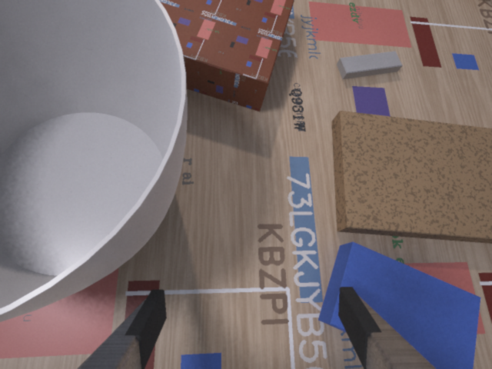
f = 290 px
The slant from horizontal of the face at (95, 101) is 73°.
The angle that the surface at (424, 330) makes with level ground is 0°.
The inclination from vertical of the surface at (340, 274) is 1°.
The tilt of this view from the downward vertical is 20°.
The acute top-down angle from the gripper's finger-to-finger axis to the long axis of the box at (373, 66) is 13°.
